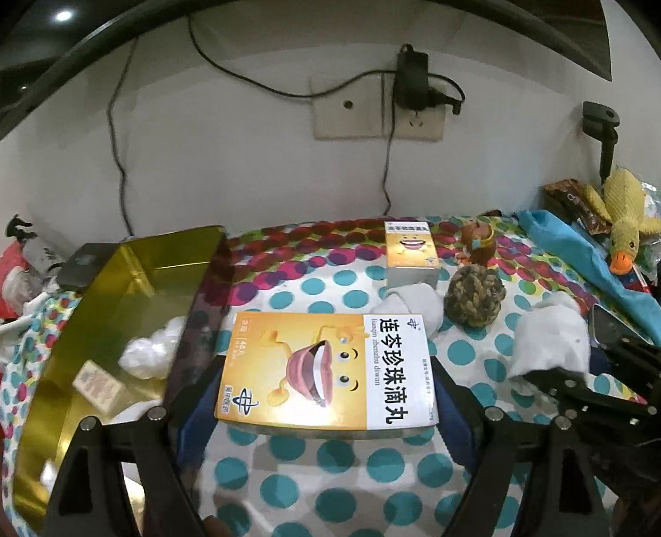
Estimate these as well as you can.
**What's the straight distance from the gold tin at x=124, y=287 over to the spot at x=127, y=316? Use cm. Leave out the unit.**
5.1

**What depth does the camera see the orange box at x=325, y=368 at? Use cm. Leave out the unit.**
9.8

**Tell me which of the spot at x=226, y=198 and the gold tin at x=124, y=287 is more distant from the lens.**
spot at x=226, y=198

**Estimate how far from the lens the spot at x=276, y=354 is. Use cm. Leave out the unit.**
10.2

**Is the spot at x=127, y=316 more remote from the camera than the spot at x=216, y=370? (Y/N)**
Y

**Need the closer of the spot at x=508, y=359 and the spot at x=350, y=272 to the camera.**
spot at x=508, y=359

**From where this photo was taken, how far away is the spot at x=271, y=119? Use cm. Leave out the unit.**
28.2

